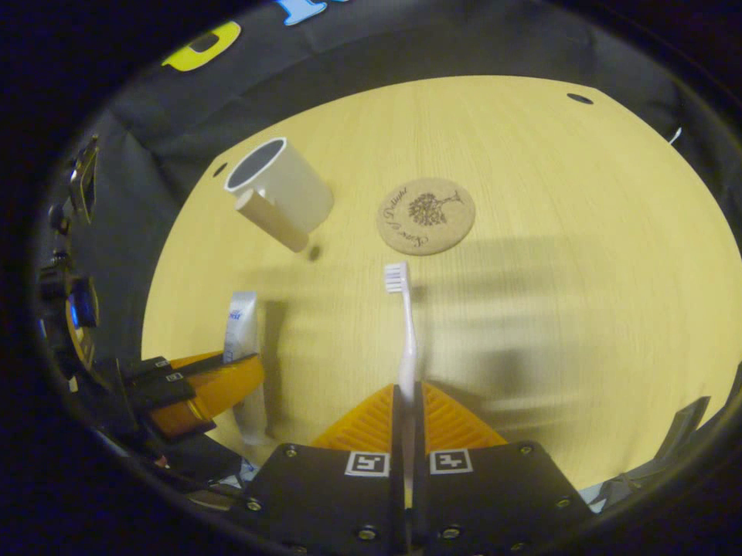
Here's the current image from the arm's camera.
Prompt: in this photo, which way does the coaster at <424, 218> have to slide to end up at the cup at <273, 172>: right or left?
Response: Left.

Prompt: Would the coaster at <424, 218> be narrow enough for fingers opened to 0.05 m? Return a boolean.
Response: False

